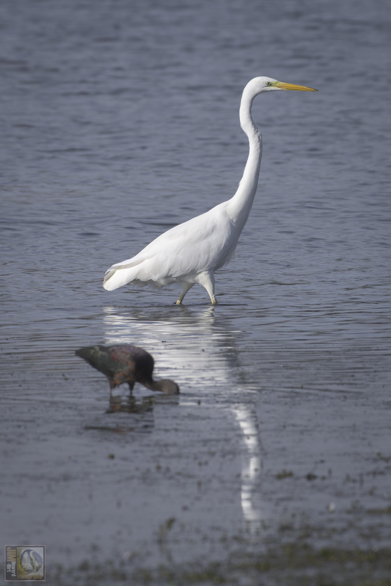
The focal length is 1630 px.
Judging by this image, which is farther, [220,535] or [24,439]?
[24,439]

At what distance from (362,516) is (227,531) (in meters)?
0.65

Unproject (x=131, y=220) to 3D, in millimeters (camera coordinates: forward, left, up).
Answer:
(28734, 1123, 1275)

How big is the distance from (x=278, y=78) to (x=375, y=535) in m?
51.2

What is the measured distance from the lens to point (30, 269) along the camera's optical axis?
22125 millimetres

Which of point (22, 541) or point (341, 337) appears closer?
point (22, 541)

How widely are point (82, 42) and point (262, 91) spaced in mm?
61110

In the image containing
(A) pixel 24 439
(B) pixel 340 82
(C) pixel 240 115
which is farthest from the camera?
(B) pixel 340 82

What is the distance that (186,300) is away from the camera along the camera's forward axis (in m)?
19.4

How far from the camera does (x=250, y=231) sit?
2698 cm

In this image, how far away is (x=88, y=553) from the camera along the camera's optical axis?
23.0 feet

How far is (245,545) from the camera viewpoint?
23.2 ft

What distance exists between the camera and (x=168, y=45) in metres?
78.8

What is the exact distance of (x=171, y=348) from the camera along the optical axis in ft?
46.0

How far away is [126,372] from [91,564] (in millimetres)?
3973

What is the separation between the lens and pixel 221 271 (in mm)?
22187

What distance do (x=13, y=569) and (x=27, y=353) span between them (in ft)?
22.4

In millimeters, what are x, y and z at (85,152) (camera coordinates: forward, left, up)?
(41156, 2773, 3547)

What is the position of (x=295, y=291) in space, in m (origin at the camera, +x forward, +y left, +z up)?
(19.25, -1.18, 0.02)

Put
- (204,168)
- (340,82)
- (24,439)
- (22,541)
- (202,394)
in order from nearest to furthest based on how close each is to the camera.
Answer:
(22,541) < (24,439) < (202,394) < (204,168) < (340,82)

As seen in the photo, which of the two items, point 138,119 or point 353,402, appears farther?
point 138,119

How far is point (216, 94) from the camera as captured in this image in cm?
5869

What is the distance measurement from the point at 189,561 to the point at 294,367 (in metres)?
5.76
